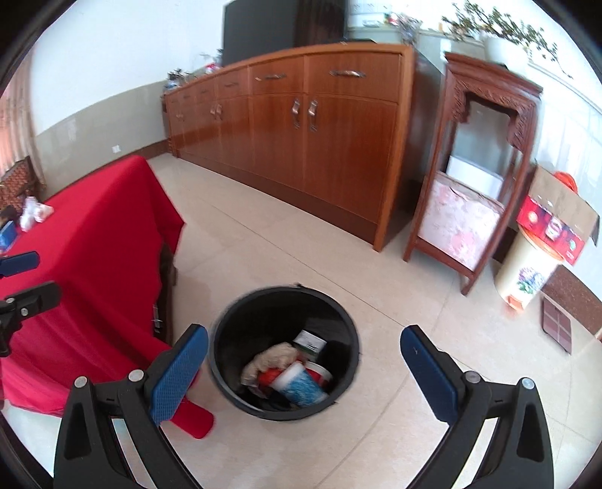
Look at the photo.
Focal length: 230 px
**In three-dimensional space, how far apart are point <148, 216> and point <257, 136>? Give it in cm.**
77.7 centimeters

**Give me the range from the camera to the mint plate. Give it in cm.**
not visible

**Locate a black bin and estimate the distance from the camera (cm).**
<221, 350>, 35.8 centimeters

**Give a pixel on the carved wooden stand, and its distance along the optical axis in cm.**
<485, 157>, 70.4 centimeters

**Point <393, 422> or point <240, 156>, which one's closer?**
point <393, 422>

